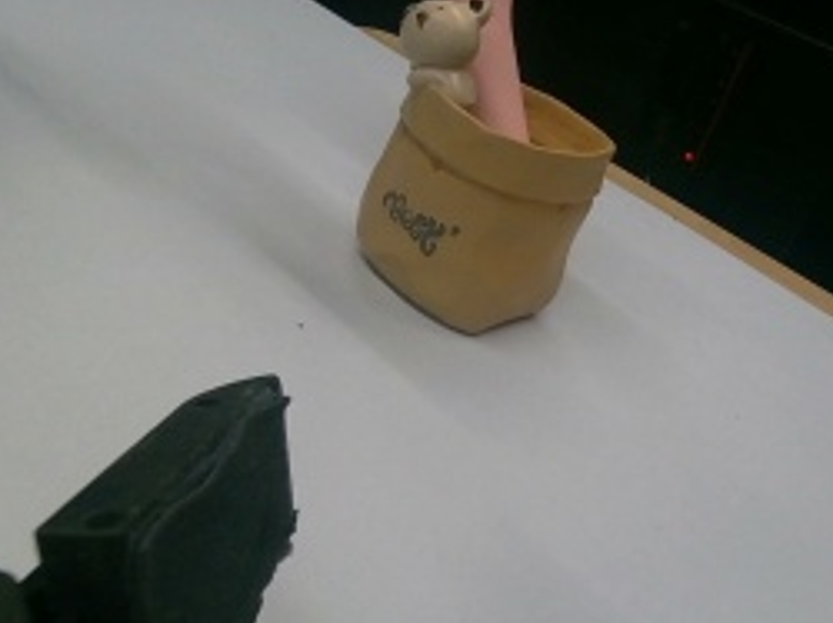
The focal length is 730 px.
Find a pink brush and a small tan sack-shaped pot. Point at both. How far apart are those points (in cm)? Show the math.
Pink brush: pixel (488, 71), depth ≈ 26.3 cm
Small tan sack-shaped pot: pixel (474, 208), depth ≈ 24.8 cm
Difference in the image plane ≈ 5.3 cm
Depth difference = 26.3 - 24.8 = 1.5 cm
Straight-line distance = √(difference in the image plane² + depth difference²) = √(5.3² + 1.5²) = 5.5 cm
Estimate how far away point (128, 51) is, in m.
0.399
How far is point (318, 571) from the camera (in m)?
0.171
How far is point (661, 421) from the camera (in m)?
0.271
